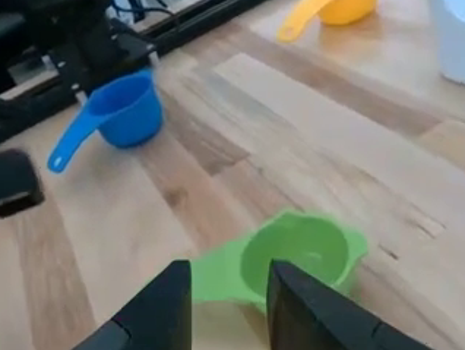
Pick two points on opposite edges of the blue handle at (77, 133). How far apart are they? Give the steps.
Actual size ≈ 6.5 cm
Endpoints: (49, 165), (93, 115)
Apparent size = √((93 - 49)² + (165 - 115)²) = 67 px
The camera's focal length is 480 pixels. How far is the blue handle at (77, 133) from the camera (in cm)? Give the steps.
Depth = focal length · actual size / apparent size = 480 · 6.5 / 67 = 46.6 cm
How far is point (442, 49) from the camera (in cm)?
37.6
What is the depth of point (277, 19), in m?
0.60
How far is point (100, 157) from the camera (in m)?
0.50
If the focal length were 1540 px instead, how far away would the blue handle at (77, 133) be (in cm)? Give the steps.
Depth = focal length · actual size / apparent size = 1540 · 6.5 / 67 = 149.4 cm
